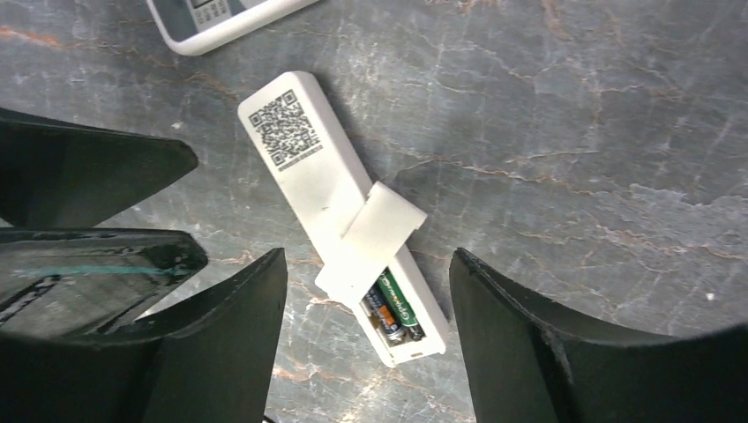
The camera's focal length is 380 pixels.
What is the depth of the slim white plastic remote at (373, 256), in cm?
17.8
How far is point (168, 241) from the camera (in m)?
0.11
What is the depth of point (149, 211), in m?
0.23
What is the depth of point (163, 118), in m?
0.21
